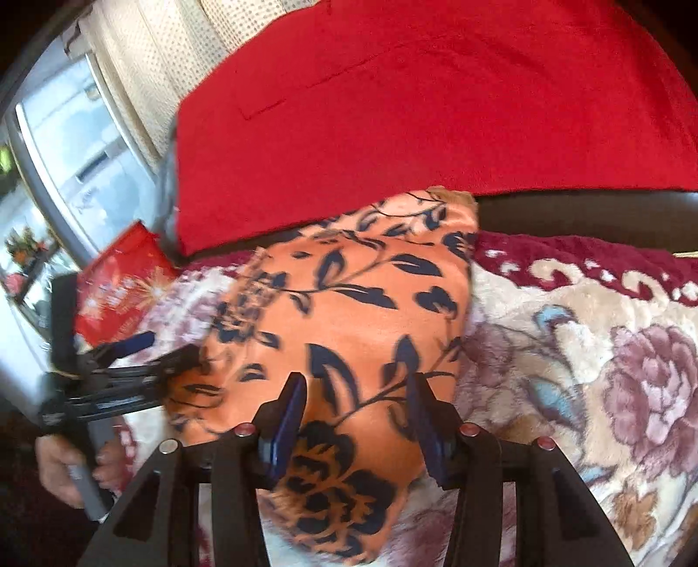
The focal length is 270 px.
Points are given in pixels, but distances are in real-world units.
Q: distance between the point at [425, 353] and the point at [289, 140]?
It comes to 45.2 centimeters.
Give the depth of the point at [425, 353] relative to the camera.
It's 14.6 centimeters away.
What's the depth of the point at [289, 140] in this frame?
Around 41.1 centimeters.
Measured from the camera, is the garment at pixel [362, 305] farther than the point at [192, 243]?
No
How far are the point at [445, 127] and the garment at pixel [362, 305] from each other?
Somewhere around 30.1 centimeters.
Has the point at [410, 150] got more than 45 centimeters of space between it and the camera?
No
